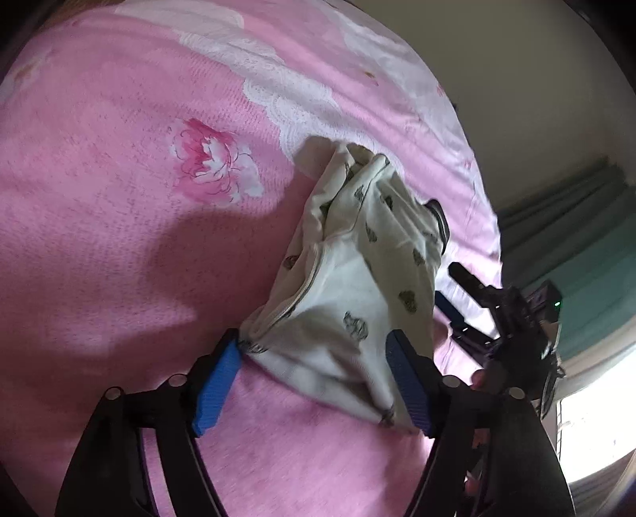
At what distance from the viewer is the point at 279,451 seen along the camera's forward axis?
0.318 feet

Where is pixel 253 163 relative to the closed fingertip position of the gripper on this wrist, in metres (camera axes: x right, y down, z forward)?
(-0.042, -0.108, 0.022)

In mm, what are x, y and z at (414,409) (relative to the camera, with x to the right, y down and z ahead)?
(36, 51, 73)

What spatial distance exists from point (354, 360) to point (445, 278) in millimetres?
255

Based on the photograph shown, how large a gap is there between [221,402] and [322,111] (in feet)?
0.852

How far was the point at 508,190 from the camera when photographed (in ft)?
5.899

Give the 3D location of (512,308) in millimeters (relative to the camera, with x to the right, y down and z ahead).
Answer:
(158, 31, 146)

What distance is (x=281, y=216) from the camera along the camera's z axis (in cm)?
15.4

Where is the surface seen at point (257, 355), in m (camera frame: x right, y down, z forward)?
(-0.027, 0.040, 0.108)

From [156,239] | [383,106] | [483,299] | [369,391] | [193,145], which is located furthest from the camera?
[383,106]

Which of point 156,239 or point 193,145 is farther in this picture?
point 193,145

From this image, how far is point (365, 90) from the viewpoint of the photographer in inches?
12.57

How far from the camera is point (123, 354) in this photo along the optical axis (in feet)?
0.238

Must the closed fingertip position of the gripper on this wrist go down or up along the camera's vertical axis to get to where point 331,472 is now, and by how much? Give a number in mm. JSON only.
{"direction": "down", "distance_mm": 82}

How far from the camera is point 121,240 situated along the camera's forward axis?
0.081 m

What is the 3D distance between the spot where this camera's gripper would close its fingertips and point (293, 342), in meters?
0.019

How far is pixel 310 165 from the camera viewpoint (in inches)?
7.66

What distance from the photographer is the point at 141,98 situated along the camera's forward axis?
0.302ft

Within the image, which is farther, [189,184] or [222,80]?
[222,80]

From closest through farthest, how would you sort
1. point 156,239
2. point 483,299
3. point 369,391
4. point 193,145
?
point 156,239, point 193,145, point 369,391, point 483,299

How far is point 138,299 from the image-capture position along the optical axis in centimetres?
8.1

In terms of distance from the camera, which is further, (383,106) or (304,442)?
(383,106)

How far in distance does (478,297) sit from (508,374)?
0.082 metres

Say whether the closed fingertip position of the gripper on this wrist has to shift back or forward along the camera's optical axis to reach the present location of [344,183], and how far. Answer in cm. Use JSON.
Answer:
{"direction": "forward", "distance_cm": 4.8}

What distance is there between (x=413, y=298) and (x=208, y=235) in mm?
161

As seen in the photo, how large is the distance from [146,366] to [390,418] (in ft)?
0.510

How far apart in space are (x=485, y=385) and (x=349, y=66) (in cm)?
50.2
